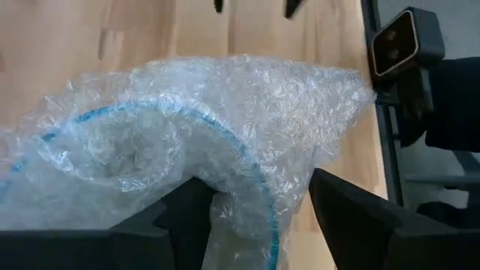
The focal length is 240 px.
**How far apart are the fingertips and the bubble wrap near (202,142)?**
approx 3.8 cm

